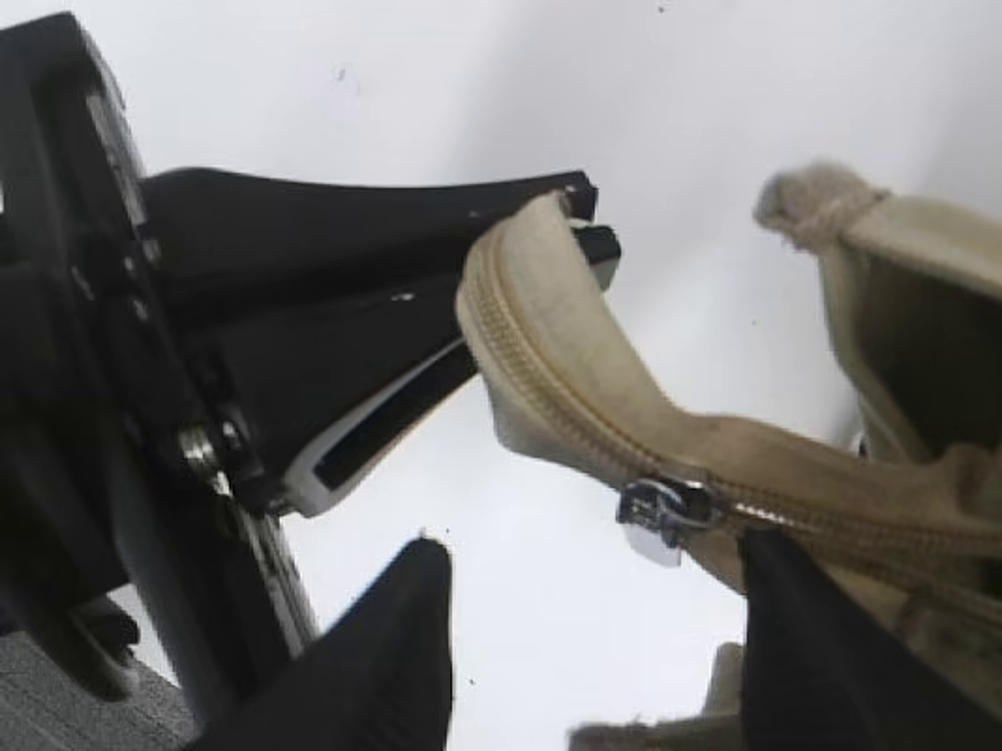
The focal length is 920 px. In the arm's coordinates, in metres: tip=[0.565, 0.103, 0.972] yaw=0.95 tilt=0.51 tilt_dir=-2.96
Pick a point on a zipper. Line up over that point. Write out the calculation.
Zipper: at (565, 402)
Spot straight below the gripper: (804, 446)
Error right in the image ≈ -0.005 m
Error up in the image ≈ 0.027 m
Image right, in the arm's axes = (cos(yaw), sin(yaw)) = (cos(0.95), sin(0.95)) = (0.582, 0.813)
Image up, in the arm's axes = (-sin(yaw), cos(yaw)) = (-0.813, 0.582)
Move = error right × image right + error up × image up = -0.005 × (0.582, 0.813) + 0.027 × (-0.813, 0.582) = (-0.025, 0.012) m
Goal = tip + move = (0.565, 0.103) + (-0.025, 0.012) = (0.540, 0.115) m
Length of the move = √((-0.025)² + 0.012²) = 0.028 m
Lined up before the move (within 0.02 m)? 0.028 ≥ 0.02, so no
